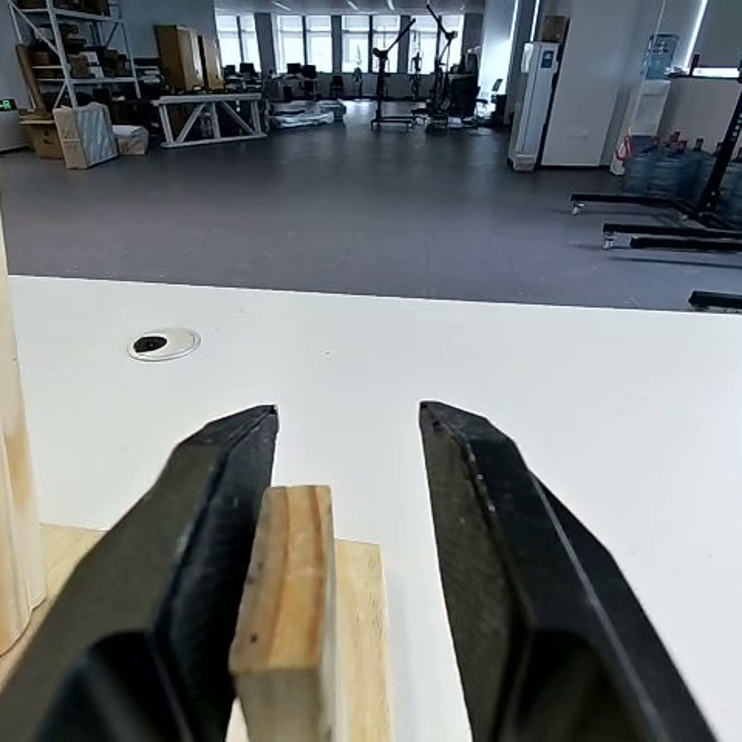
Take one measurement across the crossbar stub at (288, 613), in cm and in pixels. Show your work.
True span ≈ 1.3 cm
Endpoints: (240, 613), (334, 613)
Apparent span = 334 - 240 = 94 px
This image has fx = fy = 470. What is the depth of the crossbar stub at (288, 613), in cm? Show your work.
Depth = focal length × true span / apparent span = 470 × 1.3 / 94 = 6.5 cm
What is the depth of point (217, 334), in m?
0.436
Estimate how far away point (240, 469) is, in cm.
7.5
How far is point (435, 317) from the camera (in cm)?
46.4
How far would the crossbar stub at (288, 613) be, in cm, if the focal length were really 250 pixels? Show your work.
Depth = focal length × true span / apparent span = 250 × 1.3 / 94 = 3.5 cm
